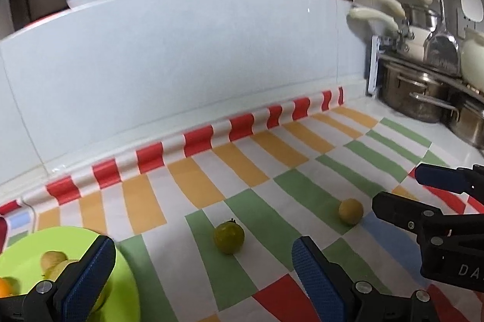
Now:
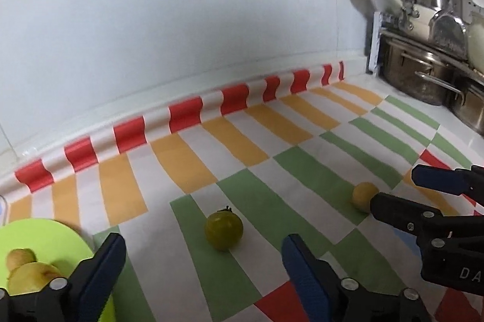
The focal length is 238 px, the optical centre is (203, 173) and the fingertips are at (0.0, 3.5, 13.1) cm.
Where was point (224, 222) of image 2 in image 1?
[229, 231]
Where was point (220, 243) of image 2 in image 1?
[226, 248]
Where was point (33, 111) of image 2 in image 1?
[64, 133]
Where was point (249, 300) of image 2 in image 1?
[248, 293]
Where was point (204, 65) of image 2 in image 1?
[215, 96]
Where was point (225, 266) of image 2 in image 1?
[229, 266]
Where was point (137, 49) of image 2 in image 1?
[156, 83]
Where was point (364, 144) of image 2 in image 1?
[355, 164]
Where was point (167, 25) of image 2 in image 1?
[183, 61]
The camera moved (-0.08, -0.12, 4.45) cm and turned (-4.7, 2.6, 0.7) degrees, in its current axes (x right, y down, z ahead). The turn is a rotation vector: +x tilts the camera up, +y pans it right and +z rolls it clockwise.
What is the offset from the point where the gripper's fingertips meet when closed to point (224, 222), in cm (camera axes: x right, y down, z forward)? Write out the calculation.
Same point in image 1: (229, 231)
Lens distortion: too large to triangulate
Estimated depth ≈ 16.5 cm
Right of the camera = (x − centre x) × depth ÷ focal length = (224 − 203) × 16.5 ÷ 238 = 1.5 cm
Down from the camera = (y − centre y) × depth ÷ focal length = (222 − 173) × 16.5 ÷ 238 = 3.4 cm
From the fingertips = (right, down, depth) − fingertips = (1.5, 3.4, 16.5) − (0.0, 3.5, 13.1) = (1.5, -0.1, 3.4) cm
Between the fingers? no
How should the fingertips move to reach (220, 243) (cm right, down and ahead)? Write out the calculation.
Same point in image 1: (226, 248)
Lens distortion: small
Corrected for the turn = (226, 248) rotated by (4.7, -2.6, -0.7) degrees = (216, 227)
Shift in y = 227 − 243 = -16 px
Pixels from centre = 227 − 173 = 54 px
Depth = (focal length × move down − pixels from centre × move ahead) ÷ shift = (238 × (-0.12) − 54 × 4.45) ÷ (-16) = (-28.56 − 240.3) ÷ (-16) = -268.86 ÷ (-16) = 16.8 cm
Right of the camera ≈ 1.3 cm
Down from the camera ≈ 5.1 cm
From the fingertips = (right, down, depth) − fingertips = (1.3, 5.1, 16.8) − (0.0, 3.5, 13.1) = (1.3, 1.6, 3.7) cm
Between the fingers? no
